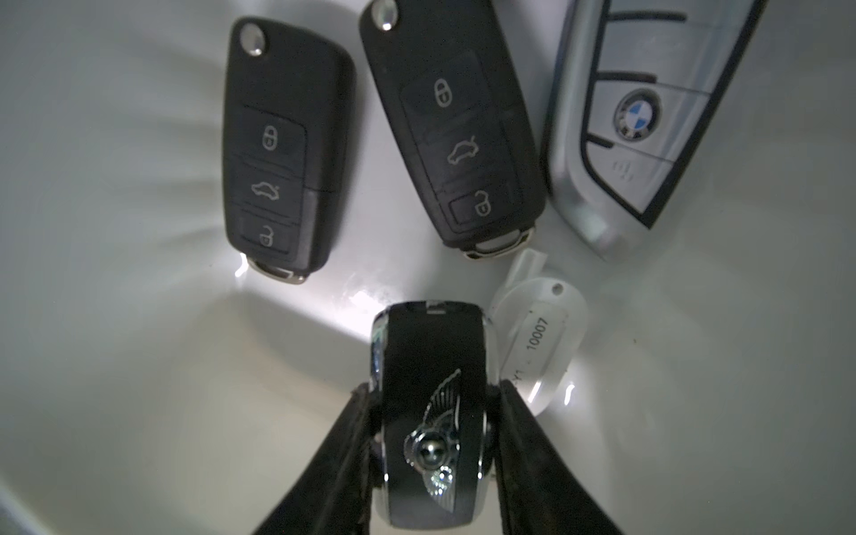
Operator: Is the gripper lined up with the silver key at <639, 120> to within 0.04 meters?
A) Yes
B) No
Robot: B
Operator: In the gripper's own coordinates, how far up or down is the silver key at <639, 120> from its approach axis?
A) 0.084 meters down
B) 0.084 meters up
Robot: B
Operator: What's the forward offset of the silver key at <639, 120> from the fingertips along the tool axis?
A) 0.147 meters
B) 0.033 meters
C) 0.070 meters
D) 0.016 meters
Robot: B
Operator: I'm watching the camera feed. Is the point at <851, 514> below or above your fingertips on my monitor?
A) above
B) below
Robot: B
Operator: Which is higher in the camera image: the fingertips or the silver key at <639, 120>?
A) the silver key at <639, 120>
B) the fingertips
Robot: A
